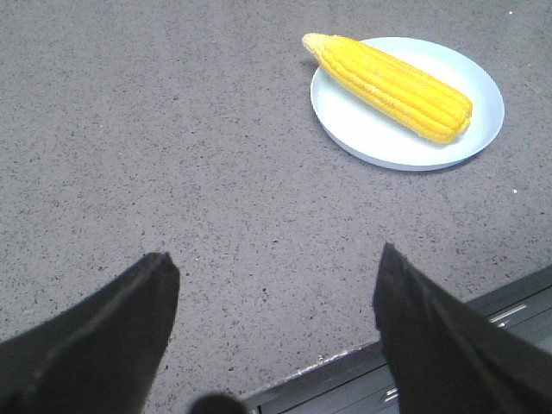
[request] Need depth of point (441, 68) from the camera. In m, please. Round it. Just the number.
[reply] 0.46
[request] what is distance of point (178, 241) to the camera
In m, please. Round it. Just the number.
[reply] 0.34
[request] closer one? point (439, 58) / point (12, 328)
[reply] point (12, 328)
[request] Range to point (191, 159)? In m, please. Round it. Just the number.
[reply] 0.39
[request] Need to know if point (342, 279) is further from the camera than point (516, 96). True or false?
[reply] false
